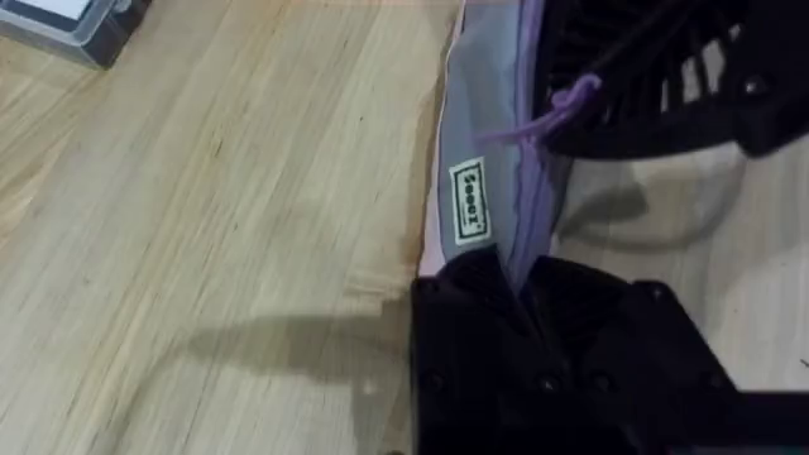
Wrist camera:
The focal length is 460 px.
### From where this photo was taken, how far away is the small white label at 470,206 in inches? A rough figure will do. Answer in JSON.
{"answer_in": 8}

